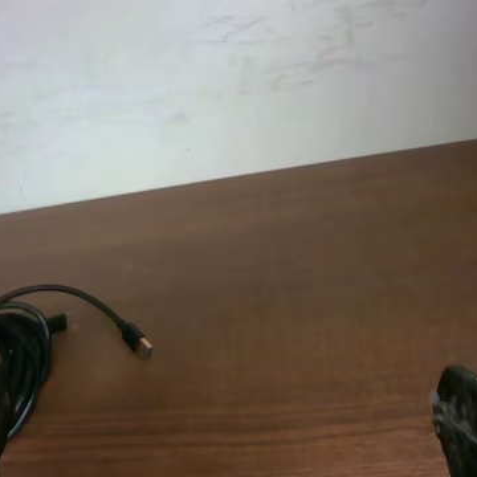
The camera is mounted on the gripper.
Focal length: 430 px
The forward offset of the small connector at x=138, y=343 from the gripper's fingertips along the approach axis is 21.7 cm.
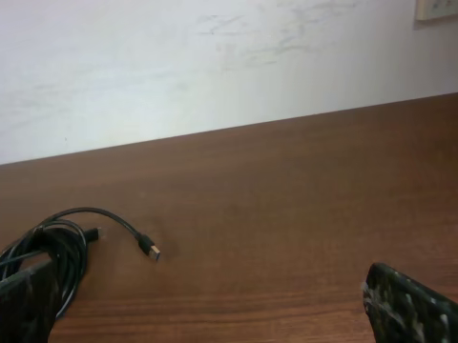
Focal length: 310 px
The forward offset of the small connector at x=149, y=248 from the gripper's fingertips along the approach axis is 21.1 cm.
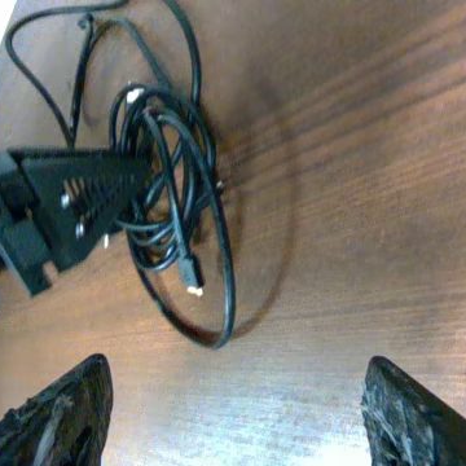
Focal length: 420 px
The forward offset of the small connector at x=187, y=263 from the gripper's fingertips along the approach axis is 14.9 cm.
